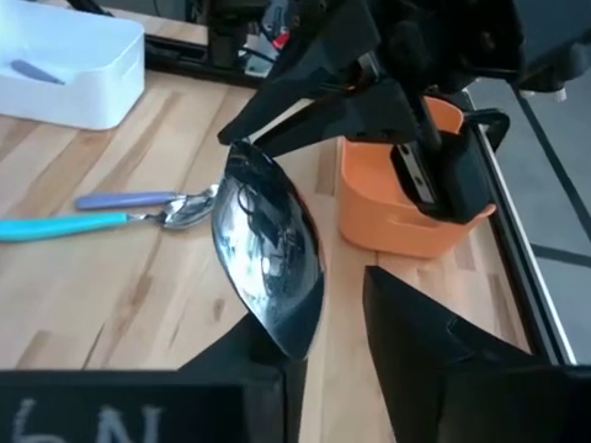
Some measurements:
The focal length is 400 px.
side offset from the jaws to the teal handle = left by 9.9 inches
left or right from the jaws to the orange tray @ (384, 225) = right
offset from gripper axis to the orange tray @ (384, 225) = right by 2.4 inches and down by 3.1 inches
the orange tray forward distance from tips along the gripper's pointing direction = 9.6 inches
